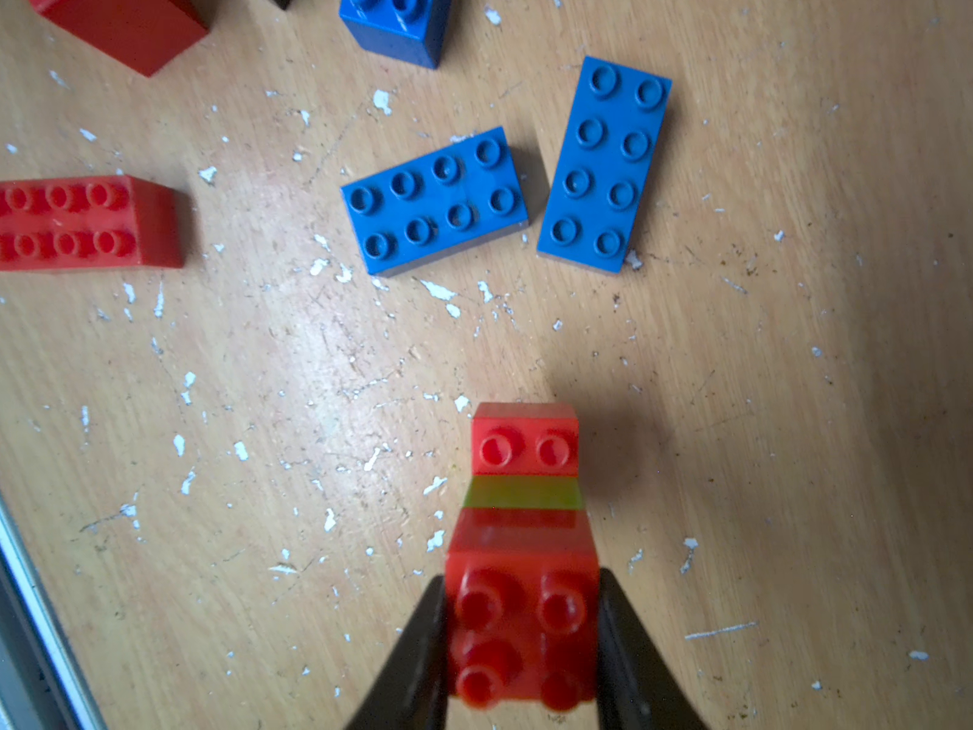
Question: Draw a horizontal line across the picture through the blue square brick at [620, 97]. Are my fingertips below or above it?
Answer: The fingertips appear below the blue square brick at [620, 97] in the picture.

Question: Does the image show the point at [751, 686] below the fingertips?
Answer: Yes.

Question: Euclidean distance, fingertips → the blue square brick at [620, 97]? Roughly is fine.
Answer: About 0.15 metres from the blue square brick at [620, 97].

